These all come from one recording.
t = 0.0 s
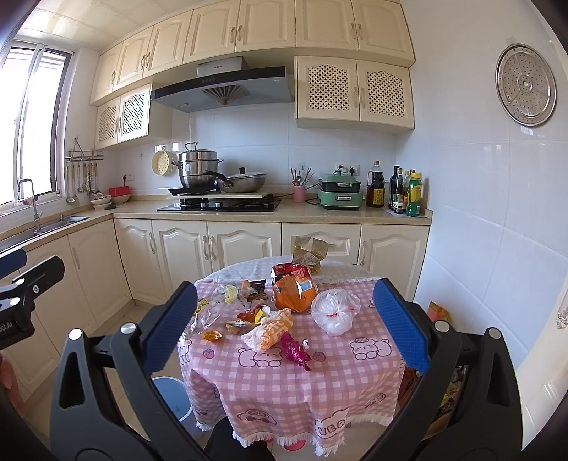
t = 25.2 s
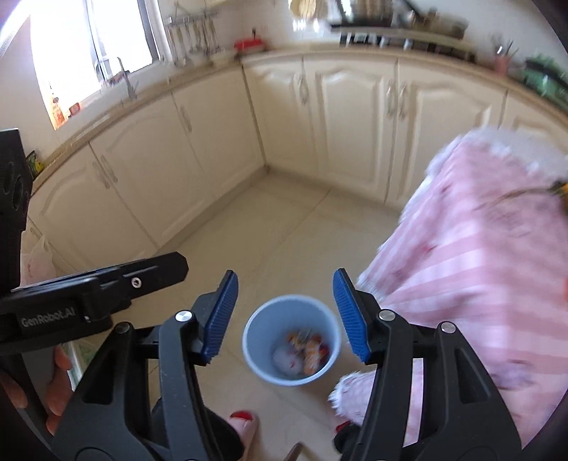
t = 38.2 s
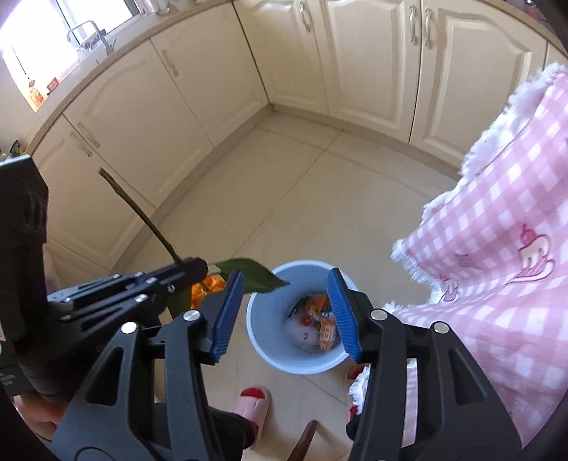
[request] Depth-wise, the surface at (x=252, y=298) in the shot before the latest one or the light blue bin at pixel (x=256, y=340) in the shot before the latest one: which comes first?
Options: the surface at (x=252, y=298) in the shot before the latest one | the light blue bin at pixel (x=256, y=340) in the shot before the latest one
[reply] the light blue bin at pixel (x=256, y=340) in the shot before the latest one
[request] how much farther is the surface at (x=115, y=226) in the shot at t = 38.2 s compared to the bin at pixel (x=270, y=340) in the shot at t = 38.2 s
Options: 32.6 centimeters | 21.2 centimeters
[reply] 32.6 centimeters
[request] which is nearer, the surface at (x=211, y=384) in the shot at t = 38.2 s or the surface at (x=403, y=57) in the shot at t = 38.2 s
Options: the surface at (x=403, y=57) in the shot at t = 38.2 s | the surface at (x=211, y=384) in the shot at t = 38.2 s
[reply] the surface at (x=403, y=57) in the shot at t = 38.2 s
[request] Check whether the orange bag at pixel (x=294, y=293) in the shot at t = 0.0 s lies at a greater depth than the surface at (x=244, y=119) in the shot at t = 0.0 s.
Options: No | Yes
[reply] No
